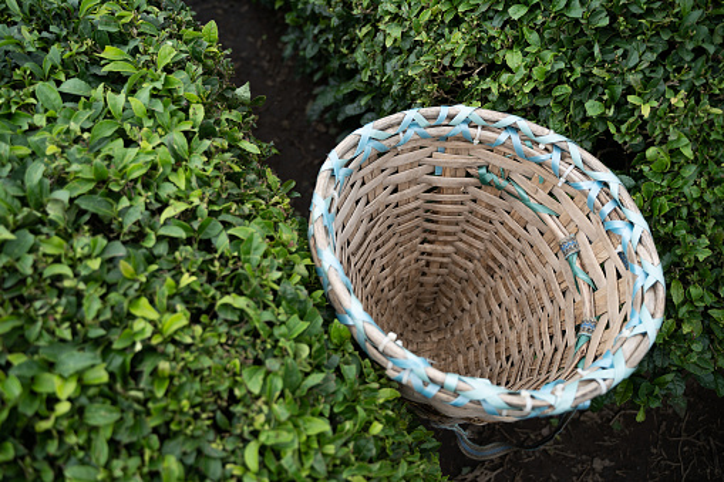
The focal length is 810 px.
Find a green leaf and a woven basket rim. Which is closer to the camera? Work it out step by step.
Green leaf: pixel (76, 361), depth ~ 80.5 cm
Woven basket rim: pixel (477, 387), depth ~ 90.6 cm
Compare the depths: 80.5 < 90.6
Closer: green leaf
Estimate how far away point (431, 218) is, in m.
1.262
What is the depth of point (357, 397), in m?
0.933
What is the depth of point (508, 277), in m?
1.239
